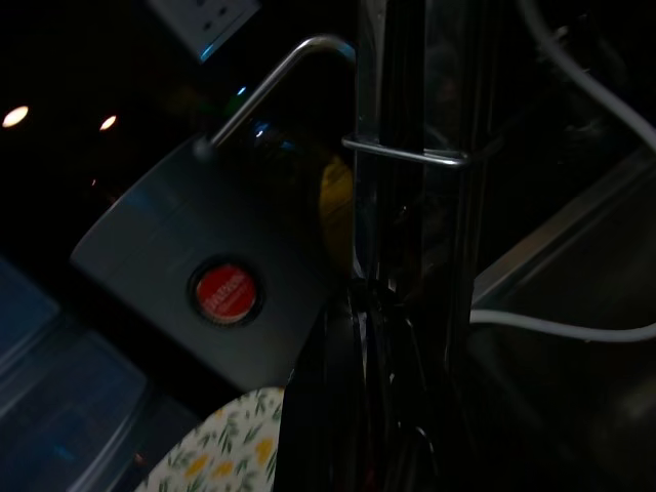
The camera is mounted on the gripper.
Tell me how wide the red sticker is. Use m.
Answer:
About 0.042 metres.
